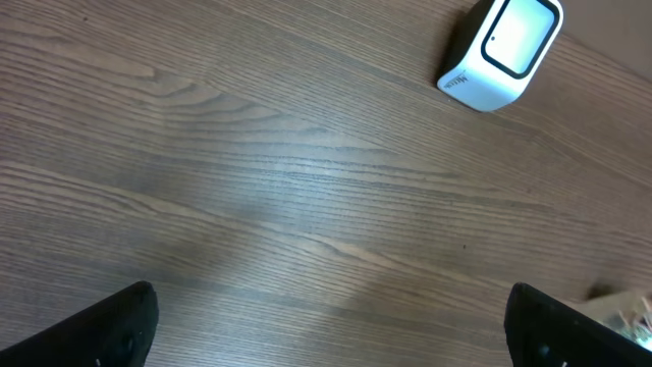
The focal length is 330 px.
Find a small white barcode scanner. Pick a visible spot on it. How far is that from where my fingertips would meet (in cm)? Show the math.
Where the fingertips would meet: at (325, 301), depth ≈ 9.5 cm
Small white barcode scanner: at (507, 30), depth ≈ 36.3 cm
Ahead = object depth - fingertip depth = 36.3 - 9.5 = 26.8 cm
Right of the fingertips ≈ 20.0 cm
Down from the fingertips ≈ -20.5 cm
Straight-line distance = √(ahead² + right² + down²) = √(26.8² + 20.0² + (-20.5)²) = 39.2 cm
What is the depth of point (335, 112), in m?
0.38
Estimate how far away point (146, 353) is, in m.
0.09
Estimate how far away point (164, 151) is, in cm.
33.0
